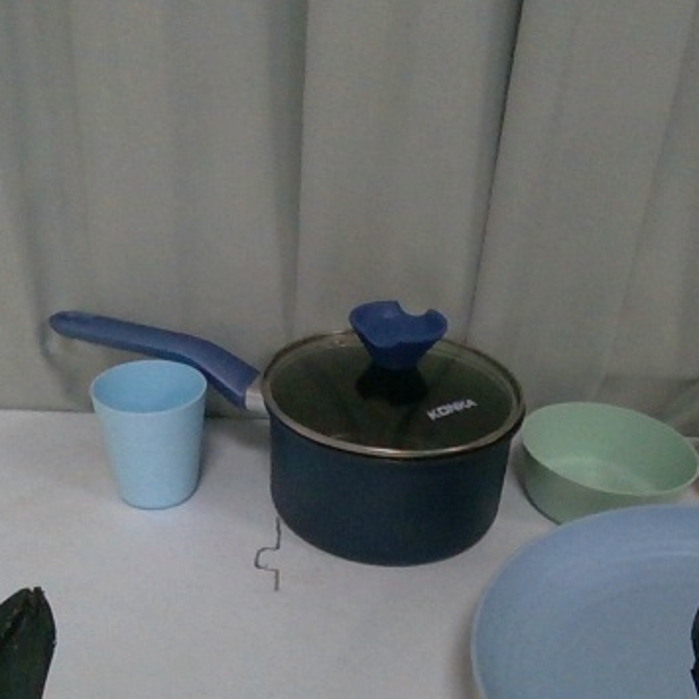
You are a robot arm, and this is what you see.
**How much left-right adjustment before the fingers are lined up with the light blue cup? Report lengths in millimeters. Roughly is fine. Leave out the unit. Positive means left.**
96

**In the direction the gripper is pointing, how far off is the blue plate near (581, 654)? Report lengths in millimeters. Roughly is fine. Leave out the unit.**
229

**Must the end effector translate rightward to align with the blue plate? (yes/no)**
Yes

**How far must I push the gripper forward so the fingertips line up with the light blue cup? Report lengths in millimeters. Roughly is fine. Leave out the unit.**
364

